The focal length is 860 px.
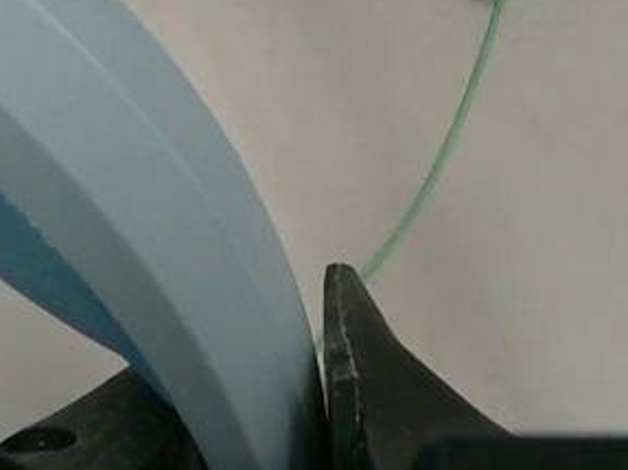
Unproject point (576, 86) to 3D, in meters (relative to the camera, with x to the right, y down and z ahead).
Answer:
(0.164, -0.093, 0.528)

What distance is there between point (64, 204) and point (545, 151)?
0.471m

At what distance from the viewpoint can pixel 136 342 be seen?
0.076m

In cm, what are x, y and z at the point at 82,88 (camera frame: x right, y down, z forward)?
(-1.9, -1.2, 7.2)

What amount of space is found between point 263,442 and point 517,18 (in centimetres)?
50.2

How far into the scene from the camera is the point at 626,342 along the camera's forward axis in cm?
47.2

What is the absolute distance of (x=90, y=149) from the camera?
0.070 meters

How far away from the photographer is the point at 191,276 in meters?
0.078

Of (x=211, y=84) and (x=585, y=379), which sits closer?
(x=585, y=379)

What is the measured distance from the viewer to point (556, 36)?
0.539m

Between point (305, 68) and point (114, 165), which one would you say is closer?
point (114, 165)

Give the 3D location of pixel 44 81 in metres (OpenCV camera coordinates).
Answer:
(-0.022, -0.012, 0.069)

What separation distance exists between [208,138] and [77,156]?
0.024m

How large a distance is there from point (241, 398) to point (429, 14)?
0.489 metres

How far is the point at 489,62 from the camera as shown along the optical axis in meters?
0.529

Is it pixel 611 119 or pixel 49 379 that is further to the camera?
pixel 611 119

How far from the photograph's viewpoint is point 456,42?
532mm

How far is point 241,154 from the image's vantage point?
496 mm

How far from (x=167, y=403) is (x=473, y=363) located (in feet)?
1.276

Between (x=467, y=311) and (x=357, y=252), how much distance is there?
6.8 cm

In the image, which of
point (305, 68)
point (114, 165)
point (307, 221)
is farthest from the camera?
point (305, 68)

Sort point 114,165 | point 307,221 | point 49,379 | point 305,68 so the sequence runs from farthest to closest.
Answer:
point 305,68 > point 307,221 > point 49,379 > point 114,165

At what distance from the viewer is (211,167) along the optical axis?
8.8cm
